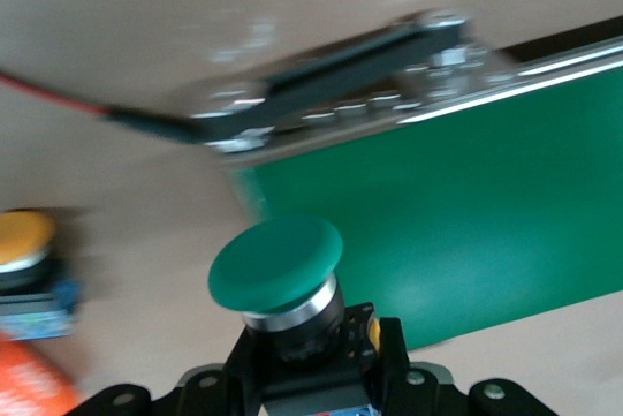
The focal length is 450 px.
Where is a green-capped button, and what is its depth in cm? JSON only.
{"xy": [283, 257], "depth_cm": 12.0}
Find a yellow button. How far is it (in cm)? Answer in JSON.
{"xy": [12, 236], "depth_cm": 24.3}
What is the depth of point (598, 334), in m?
0.416
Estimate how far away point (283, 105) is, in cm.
18.1
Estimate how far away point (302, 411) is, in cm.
12.7
